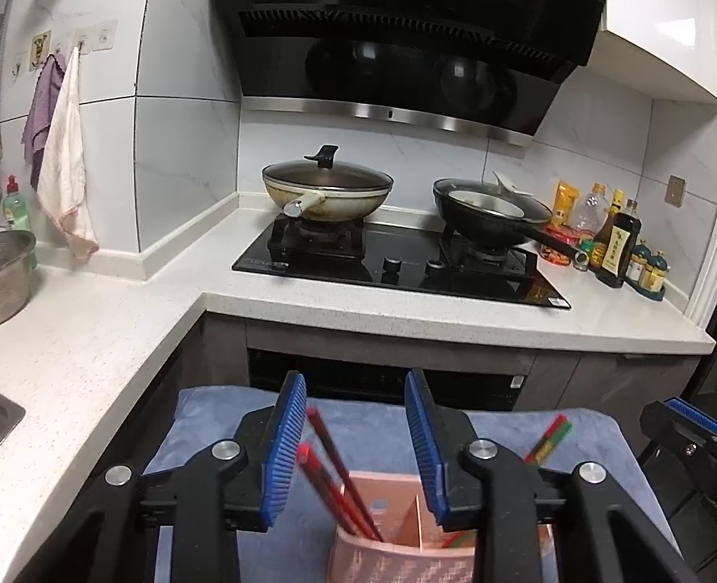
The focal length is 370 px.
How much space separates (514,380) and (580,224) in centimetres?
69.6

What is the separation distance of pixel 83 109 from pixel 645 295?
5.073 ft

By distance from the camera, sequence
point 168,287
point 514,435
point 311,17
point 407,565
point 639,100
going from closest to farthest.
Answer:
point 407,565 → point 514,435 → point 168,287 → point 311,17 → point 639,100

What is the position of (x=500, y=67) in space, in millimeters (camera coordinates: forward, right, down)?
(805, 384, -595)

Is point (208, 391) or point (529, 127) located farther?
point (529, 127)

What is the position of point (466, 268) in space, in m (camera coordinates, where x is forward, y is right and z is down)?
(0.877, 0.265, -0.055)

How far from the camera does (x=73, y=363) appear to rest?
0.408 meters

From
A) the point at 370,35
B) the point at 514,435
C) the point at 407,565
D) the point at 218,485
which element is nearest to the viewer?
the point at 218,485

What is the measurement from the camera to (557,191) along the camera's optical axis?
3.626 feet

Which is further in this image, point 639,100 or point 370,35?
point 639,100

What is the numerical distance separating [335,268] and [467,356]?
336 mm

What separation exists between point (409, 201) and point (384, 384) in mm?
643

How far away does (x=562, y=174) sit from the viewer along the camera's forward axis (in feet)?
3.567

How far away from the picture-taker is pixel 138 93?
505 millimetres

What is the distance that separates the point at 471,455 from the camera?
0.072 m

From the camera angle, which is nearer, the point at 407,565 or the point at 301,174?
the point at 407,565

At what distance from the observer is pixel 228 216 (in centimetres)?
107.6

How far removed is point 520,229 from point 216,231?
0.768m

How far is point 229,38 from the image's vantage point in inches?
31.74

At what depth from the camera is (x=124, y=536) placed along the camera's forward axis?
50mm

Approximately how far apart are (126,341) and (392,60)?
2.929 ft

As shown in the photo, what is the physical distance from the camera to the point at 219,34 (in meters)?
0.739

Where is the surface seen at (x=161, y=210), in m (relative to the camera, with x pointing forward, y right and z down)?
(0.690, -0.418, -0.170)
